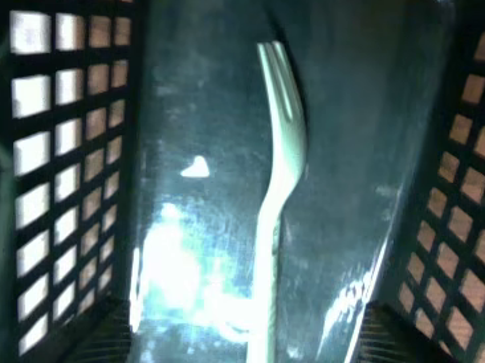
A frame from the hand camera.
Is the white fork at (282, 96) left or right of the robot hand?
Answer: right
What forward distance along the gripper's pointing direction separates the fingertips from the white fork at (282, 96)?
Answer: Around 2.9 in to go.
